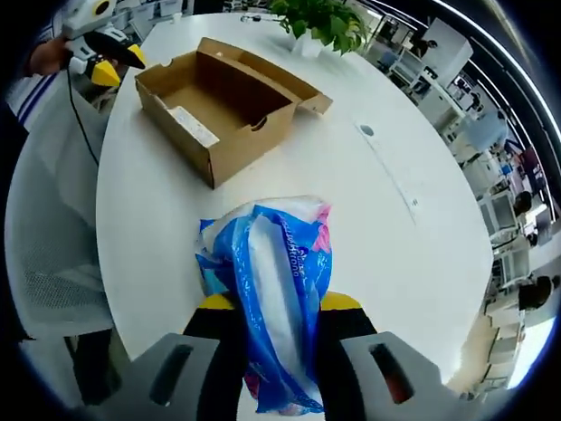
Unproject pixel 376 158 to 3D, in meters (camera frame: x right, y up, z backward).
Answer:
(0.217, 0.116, -0.381)

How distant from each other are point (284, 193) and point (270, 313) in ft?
0.76

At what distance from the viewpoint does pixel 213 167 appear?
0.22 metres

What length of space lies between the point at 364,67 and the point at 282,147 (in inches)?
32.13

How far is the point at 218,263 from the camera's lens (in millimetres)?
91

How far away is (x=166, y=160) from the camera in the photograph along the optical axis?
265mm

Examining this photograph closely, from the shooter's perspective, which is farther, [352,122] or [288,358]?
[352,122]

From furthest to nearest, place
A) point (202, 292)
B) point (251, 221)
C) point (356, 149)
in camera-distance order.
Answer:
point (356, 149) → point (202, 292) → point (251, 221)

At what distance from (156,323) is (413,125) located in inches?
34.55

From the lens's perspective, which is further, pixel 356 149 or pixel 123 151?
pixel 356 149

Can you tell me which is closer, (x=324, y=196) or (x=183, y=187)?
(x=183, y=187)

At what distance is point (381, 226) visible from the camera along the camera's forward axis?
0.31 meters

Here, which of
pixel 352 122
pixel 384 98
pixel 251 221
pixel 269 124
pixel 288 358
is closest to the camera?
pixel 288 358

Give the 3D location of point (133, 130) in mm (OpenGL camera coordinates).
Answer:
(-292, 157, -271)

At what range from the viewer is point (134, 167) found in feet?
0.81

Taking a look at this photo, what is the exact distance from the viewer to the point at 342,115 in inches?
16.45

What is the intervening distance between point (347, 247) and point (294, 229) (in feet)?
0.71

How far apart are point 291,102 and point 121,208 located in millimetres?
304

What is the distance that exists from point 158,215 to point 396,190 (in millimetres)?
444

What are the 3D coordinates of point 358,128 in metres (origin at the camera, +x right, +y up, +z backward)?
(0.193, 0.202, -0.412)

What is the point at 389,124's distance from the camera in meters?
0.47

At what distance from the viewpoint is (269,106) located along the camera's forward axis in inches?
11.15

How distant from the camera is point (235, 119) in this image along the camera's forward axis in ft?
1.06
